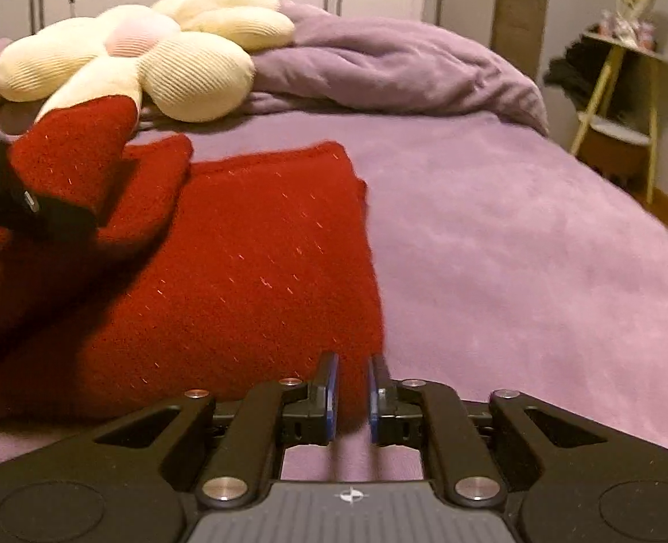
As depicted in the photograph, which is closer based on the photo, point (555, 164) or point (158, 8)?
point (555, 164)

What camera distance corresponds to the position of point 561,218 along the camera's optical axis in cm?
34.3

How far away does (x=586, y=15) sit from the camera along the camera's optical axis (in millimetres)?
1952

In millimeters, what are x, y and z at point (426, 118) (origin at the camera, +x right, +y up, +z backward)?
(135, 226, -595)

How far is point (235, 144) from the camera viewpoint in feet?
1.650

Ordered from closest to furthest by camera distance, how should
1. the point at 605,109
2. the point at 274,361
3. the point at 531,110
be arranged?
the point at 274,361 < the point at 531,110 < the point at 605,109

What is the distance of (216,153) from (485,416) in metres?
0.464

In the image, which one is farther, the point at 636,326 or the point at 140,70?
the point at 140,70

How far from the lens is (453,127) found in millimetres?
562

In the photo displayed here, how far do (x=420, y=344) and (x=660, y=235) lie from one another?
11.78 inches

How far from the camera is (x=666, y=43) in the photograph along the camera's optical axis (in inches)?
53.41

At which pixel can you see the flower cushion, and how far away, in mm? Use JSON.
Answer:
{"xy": [139, 52], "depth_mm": 578}

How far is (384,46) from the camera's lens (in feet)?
1.948

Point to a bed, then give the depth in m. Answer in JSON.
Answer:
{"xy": [547, 241], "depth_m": 0.311}

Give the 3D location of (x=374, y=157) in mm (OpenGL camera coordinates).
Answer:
(43, 122, -448)

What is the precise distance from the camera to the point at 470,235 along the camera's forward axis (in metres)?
0.319

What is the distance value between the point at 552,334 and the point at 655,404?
0.249 ft

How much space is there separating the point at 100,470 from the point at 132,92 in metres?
0.619

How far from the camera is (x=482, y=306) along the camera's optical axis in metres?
0.248
